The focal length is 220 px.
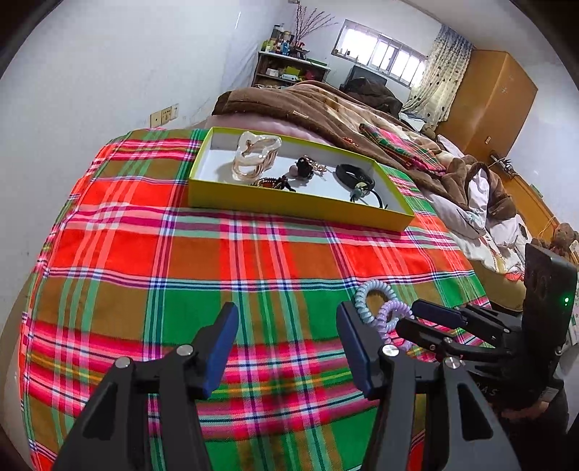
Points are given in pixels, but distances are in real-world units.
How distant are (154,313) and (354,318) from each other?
131 millimetres

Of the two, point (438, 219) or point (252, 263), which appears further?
point (438, 219)

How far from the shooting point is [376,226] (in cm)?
26.6

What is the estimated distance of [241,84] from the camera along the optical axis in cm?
164.2

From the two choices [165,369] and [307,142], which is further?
[307,142]

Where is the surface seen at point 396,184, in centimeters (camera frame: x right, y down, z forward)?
(22.2, -12.9, 39.4)

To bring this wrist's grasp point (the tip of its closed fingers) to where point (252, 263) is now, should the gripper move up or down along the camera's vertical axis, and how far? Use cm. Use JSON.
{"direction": "up", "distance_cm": 2.3}

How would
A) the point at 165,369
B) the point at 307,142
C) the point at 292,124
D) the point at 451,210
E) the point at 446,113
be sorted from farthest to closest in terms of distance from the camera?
1. the point at 446,113
2. the point at 451,210
3. the point at 292,124
4. the point at 307,142
5. the point at 165,369

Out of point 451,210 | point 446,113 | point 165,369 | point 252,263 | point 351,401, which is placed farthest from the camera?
point 446,113

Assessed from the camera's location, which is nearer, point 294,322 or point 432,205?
point 294,322

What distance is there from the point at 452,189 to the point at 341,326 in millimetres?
893

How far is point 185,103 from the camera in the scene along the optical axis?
104.9cm

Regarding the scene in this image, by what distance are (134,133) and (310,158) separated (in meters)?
0.306

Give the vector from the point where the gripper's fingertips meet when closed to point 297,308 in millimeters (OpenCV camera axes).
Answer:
(9, 11, 39)

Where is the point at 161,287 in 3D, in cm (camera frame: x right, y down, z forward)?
(-9.4, 2.9, 14.8)

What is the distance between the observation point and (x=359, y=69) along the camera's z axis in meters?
1.791

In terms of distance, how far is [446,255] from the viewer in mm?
283

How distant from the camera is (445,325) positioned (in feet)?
0.546

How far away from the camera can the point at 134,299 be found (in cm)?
13.3

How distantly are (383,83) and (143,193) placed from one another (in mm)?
2750

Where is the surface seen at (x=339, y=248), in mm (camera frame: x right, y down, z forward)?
(55, -1, 225)

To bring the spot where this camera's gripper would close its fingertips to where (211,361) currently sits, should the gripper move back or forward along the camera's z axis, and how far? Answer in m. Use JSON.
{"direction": "back", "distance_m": 0.055}

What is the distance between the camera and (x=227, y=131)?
0.943ft

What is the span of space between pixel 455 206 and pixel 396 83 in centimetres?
231.2

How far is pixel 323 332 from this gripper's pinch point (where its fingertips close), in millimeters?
52

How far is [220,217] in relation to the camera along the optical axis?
208 millimetres

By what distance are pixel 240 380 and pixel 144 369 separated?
0.245 ft
